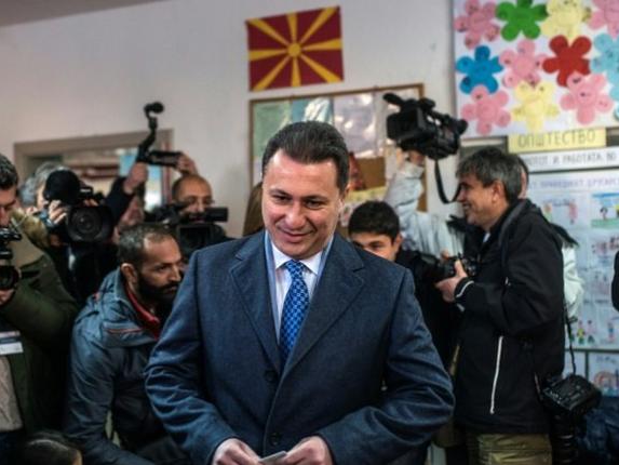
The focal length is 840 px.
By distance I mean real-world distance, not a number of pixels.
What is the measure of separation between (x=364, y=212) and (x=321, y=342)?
4.59ft

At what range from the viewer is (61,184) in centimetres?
300

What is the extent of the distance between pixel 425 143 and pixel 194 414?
74.5 inches

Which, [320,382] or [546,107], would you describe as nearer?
[320,382]

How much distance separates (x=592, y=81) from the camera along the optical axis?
358 centimetres

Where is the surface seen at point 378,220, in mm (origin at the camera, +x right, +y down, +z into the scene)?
(242, -44, 2968)

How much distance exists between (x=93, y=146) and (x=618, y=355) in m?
2.96

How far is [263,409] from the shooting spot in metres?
1.65

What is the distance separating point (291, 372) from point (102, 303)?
44.8 inches

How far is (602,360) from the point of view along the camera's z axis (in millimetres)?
3594

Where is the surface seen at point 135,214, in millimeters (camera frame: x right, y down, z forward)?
(-817, -84, 3947)

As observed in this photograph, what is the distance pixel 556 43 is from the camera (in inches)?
143

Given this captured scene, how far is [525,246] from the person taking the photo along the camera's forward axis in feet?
9.02

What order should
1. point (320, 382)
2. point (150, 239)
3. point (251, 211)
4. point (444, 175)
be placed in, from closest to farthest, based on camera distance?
point (320, 382)
point (150, 239)
point (251, 211)
point (444, 175)

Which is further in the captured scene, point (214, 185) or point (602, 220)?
point (214, 185)

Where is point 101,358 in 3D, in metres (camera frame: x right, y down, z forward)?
(-0.62, 0.37, 2.48)

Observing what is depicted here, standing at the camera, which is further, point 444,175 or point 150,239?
point 444,175

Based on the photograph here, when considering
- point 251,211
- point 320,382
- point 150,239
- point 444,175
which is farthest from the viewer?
point 444,175

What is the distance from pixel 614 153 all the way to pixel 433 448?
1.45 meters

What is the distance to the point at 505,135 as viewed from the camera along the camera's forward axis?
3737 mm

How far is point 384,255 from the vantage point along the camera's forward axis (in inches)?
115

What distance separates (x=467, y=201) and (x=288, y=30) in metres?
1.68

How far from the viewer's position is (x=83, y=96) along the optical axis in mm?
4784
